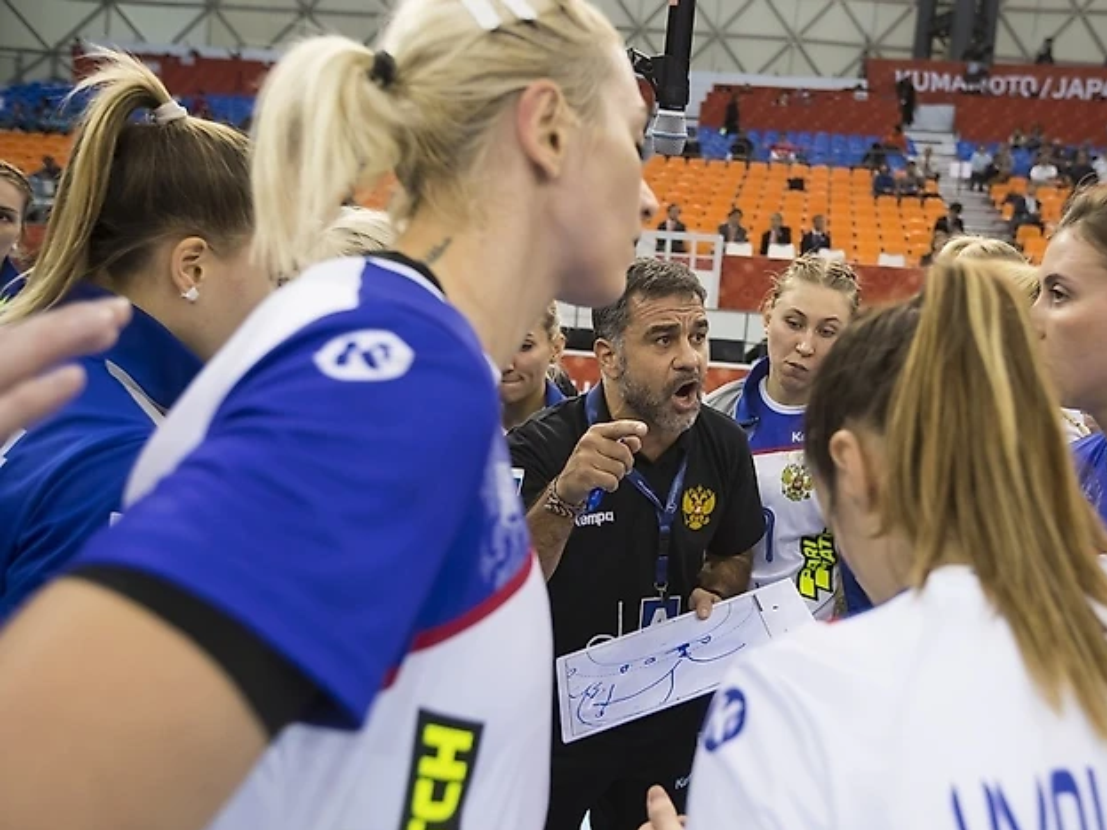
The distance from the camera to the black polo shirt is 2.1 meters.
